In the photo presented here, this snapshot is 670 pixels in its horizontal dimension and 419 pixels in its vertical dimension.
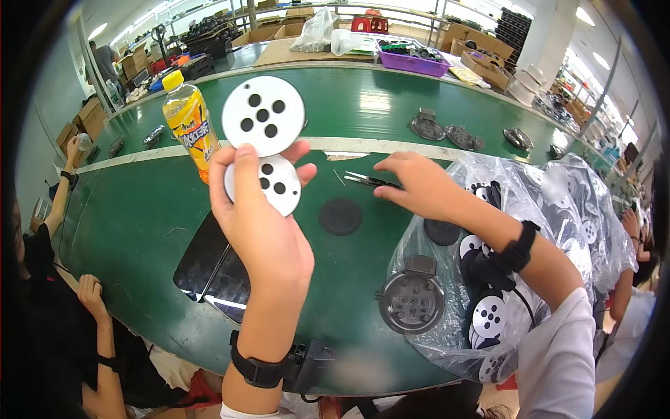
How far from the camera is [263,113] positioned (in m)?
0.144

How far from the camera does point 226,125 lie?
0.447 feet

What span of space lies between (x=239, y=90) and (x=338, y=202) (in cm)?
23.1

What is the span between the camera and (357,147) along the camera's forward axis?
1.310ft

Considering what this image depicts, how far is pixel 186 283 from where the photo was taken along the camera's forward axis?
0.242 meters

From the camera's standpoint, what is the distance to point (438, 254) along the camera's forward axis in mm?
292

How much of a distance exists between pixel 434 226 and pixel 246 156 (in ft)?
0.937

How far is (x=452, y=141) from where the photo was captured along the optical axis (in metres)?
0.447

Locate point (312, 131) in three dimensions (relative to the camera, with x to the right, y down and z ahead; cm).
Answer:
(-21.7, -54.2, 150.7)

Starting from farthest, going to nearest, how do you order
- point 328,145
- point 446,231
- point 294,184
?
1. point 328,145
2. point 446,231
3. point 294,184

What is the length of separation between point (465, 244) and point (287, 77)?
40.20 inches

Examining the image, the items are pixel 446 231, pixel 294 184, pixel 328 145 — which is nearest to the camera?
pixel 294 184

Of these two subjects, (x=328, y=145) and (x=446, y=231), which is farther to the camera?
(x=328, y=145)

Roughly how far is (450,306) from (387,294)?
98mm

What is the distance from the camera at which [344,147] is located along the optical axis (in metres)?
0.399

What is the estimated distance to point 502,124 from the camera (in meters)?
0.823

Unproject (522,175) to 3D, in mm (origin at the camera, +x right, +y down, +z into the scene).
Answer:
(350, -59, 305)

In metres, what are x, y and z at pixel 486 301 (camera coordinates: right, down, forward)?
(0.205, 0.136, 0.233)

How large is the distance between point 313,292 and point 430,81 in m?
0.810

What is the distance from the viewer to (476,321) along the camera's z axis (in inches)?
8.75

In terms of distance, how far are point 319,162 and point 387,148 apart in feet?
0.449

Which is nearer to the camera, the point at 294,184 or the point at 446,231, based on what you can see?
the point at 294,184
